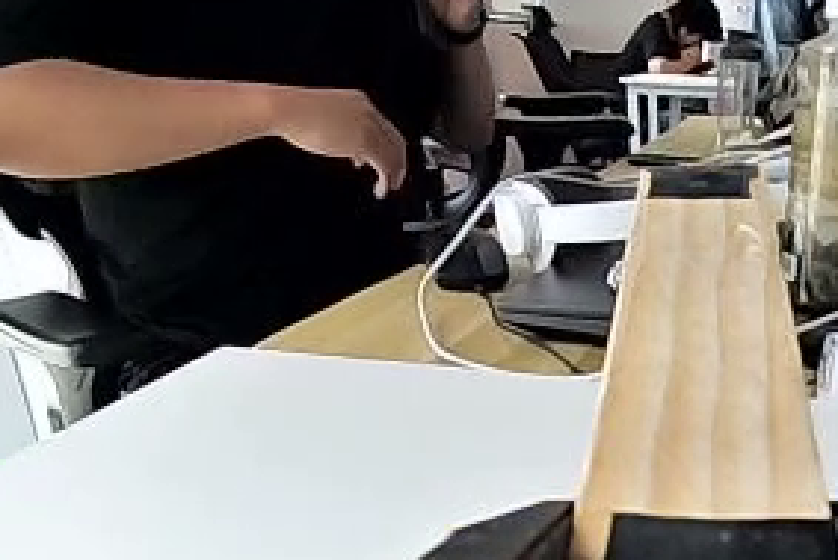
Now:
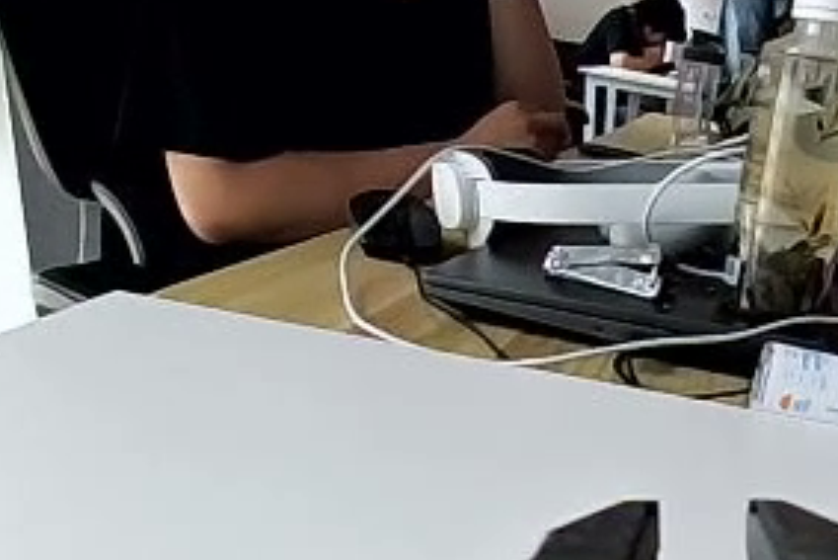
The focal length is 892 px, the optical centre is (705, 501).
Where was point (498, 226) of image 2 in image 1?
[560, 248]
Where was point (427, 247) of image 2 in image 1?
[496, 275]
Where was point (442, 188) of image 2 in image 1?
[504, 217]
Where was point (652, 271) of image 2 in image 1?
hidden
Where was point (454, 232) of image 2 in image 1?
[519, 258]
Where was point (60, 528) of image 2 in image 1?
out of view
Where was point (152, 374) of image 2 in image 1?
[269, 419]
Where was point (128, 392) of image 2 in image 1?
[251, 437]
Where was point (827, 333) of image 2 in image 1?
out of view
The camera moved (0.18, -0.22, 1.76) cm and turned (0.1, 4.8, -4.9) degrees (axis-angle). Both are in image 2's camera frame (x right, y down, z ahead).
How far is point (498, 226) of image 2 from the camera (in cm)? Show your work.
Same point in image 1: (560, 248)
Lens distortion: small
Corrected for the turn = (560, 248) rotated by (-0.1, -4.8, 4.9) degrees = (505, 231)
Parallax in x = 505 − 498 = 7 px, too small to triangulate
Estimated depth ≈ 63.3 cm
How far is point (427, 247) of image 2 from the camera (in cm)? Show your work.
Same point in image 1: (496, 275)
Lens distortion: small
Corrected for the turn = (496, 275) rotated by (-0.1, -4.8, 4.9) degrees = (436, 251)
Parallax in x = 436 − 427 = 9 px, too small to triangulate
Estimated depth ≈ 62.9 cm
